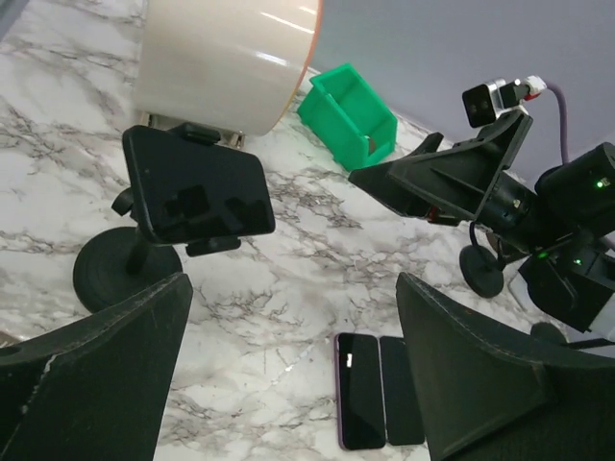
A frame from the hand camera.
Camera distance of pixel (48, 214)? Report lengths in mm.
409 millimetres
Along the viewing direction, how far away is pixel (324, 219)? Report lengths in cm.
60.8 centimetres
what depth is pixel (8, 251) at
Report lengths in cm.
37.7 centimetres
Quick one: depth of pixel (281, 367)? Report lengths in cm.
47.0 centimetres
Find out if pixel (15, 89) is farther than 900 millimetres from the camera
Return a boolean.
False
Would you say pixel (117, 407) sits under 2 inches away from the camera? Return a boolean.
False
